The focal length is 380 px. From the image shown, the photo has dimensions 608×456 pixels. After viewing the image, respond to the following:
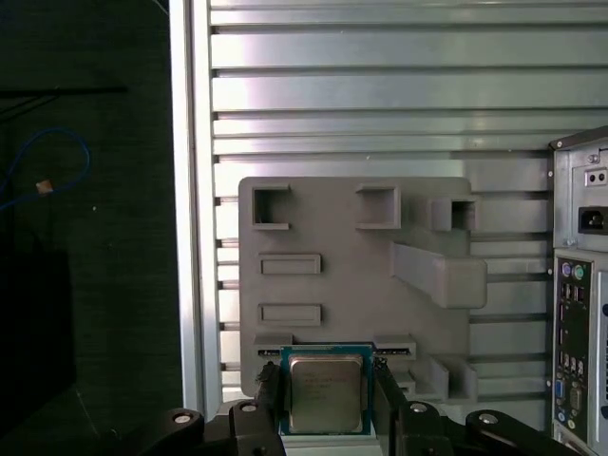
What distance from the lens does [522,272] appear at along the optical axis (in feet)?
1.191

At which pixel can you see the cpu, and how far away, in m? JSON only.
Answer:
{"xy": [326, 391], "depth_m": 0.149}

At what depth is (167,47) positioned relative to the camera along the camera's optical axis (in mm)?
1175

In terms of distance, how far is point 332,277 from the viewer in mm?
352

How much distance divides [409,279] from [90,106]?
124.4 centimetres

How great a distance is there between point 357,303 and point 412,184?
12.3 centimetres

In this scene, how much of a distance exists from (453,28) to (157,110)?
1046 mm

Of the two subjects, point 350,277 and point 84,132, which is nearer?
point 350,277

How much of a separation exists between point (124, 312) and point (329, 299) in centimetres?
106.1

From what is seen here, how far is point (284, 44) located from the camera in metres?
0.349

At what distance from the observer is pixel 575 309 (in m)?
0.326

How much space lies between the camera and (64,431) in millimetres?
1214

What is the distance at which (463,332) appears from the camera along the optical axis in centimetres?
35.9

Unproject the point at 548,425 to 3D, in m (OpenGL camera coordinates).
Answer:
(0.244, -0.192, -0.371)

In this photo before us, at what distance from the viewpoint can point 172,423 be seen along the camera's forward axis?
3.90 inches

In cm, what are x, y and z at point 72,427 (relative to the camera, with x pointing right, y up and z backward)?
(-75.8, -63.6, -121.4)

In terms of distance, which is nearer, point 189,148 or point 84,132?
point 189,148

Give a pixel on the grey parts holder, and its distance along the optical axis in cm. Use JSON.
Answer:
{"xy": [351, 285], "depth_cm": 35.2}

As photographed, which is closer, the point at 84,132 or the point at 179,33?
the point at 179,33
